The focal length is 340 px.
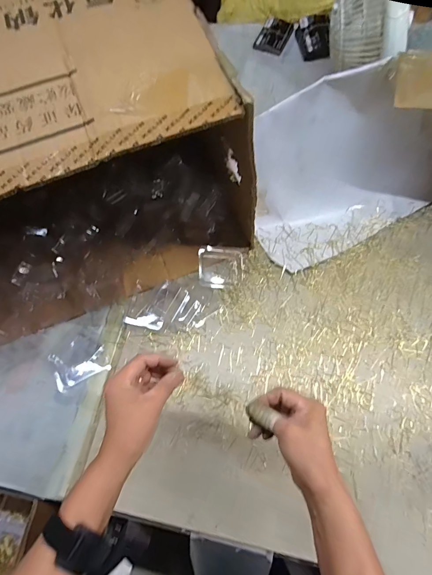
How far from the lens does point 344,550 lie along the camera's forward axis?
31.1 centimetres

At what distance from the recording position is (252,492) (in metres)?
0.495

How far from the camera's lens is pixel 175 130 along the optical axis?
362mm

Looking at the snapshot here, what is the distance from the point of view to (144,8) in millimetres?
426

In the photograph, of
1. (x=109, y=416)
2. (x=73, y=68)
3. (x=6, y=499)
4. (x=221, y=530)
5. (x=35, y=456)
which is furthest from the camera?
(x=6, y=499)

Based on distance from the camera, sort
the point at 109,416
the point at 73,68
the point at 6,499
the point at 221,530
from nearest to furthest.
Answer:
1. the point at 109,416
2. the point at 73,68
3. the point at 221,530
4. the point at 6,499

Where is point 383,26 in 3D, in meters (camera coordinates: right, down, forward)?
(0.329, -0.515, 0.663)

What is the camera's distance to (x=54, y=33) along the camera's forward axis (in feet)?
1.358

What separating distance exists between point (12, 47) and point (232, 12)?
39.22 inches

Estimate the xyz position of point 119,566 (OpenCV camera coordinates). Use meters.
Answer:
(-0.095, 0.274, 0.331)

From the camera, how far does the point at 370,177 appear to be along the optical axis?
0.654 meters

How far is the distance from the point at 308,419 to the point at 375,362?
24.9 centimetres

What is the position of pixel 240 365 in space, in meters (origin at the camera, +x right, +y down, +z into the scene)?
(0.042, 0.132, 0.573)

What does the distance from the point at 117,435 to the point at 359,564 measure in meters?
0.254

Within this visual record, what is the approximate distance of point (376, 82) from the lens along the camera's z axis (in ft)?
1.736

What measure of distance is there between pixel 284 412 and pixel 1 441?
45.4 centimetres

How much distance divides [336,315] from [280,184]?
0.885 ft

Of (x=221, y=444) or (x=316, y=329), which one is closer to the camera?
(x=221, y=444)

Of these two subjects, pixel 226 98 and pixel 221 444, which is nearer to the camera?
pixel 226 98

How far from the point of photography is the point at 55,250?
0.605m

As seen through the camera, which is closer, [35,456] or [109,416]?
[109,416]

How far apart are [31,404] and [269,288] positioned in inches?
17.83

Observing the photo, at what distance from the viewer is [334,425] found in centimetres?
52.2
